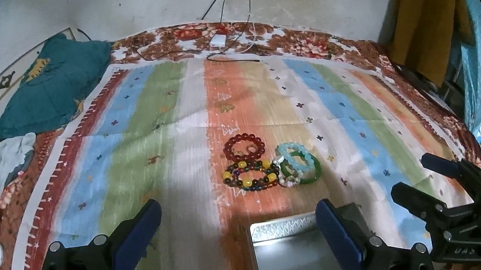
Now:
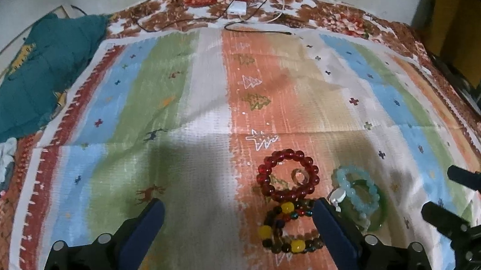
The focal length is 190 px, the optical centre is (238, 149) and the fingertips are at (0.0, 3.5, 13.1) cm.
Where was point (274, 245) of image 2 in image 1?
[231, 181]
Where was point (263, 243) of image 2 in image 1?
[224, 180]
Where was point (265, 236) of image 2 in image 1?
[225, 177]
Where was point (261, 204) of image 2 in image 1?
[225, 163]
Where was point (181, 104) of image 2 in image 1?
[175, 110]
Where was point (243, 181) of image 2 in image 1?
[214, 152]
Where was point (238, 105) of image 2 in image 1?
[213, 110]
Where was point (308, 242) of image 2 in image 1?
[255, 183]
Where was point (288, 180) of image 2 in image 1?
[244, 151]
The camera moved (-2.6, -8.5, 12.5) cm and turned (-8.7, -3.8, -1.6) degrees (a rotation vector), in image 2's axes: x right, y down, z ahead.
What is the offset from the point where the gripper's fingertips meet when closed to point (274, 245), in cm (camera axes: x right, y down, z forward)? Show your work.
Same point in image 1: (231, 181)
Lens distortion: too large to triangulate
Estimated depth: about 16.1 cm
Right of the camera: about 3.4 cm
Down from the camera: about 9.1 cm
From the fingertips = (right, down, depth) - fingertips = (3.4, 9.1, 16.1) - (0.0, 3.5, 13.1) = (3.4, 5.6, 3.0) cm
Between the fingers? no
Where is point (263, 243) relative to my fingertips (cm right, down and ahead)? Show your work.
Same point in image 1: (224, 180)
Lens distortion: too large to triangulate
Estimated depth: about 16.5 cm
Right of the camera: about 2.4 cm
Down from the camera: about 9.0 cm
From the fingertips = (right, down, depth) - fingertips = (2.4, 9.0, 16.5) - (0.0, 3.5, 13.1) = (2.4, 5.5, 3.4) cm
Between the fingers? no
